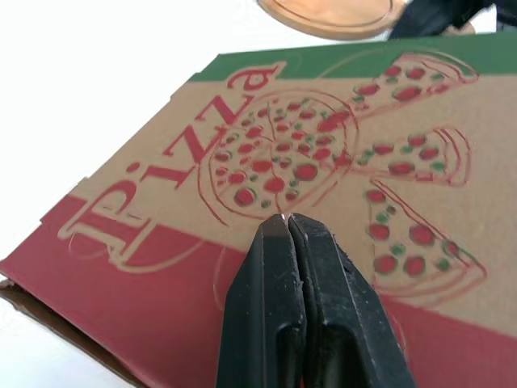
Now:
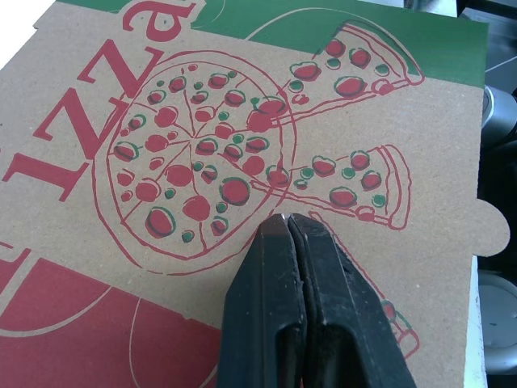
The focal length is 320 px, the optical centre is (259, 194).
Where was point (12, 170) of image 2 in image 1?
[145, 175]
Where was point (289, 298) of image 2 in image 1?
on the gripper
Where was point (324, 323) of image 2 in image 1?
on the gripper
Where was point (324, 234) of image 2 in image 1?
on the gripper
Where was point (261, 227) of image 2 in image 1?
on the gripper
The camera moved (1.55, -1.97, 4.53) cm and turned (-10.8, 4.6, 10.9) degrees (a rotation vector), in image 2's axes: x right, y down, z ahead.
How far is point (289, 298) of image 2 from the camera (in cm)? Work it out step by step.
Match in image 1: it moves with the camera, so can't triangulate
Depth by eye ~ 6.0 cm
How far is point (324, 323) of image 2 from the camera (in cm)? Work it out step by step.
Match in image 1: it moves with the camera, so can't triangulate
Depth by eye ~ 5.7 cm
